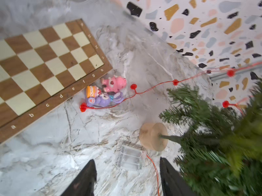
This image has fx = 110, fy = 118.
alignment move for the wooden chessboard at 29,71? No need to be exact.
16 cm left; 5 cm up.
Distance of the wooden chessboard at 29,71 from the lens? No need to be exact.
18 cm.
